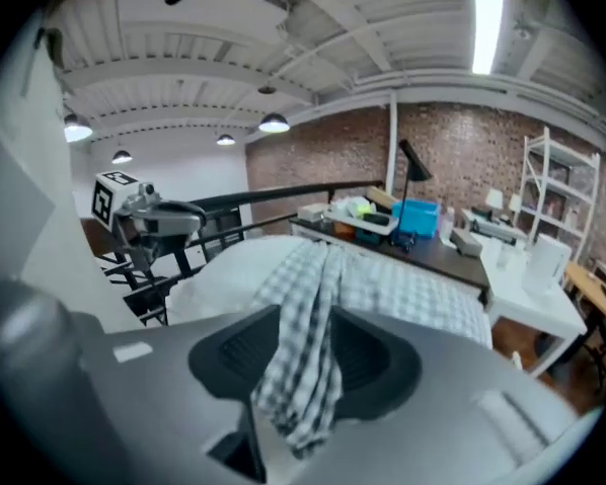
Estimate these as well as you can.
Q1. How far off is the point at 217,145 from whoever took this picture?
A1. 185.1 inches

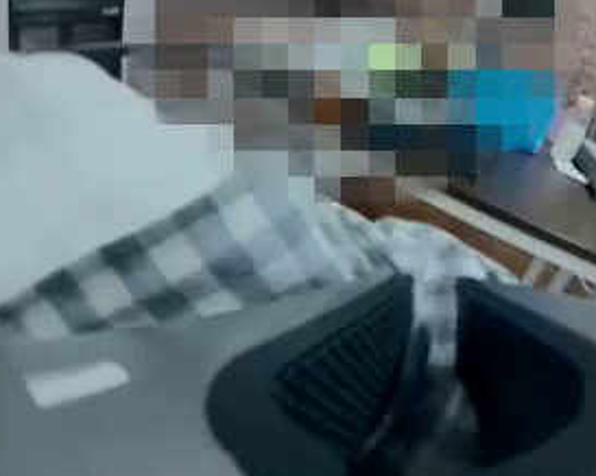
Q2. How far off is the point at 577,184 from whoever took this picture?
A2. 22.8 inches

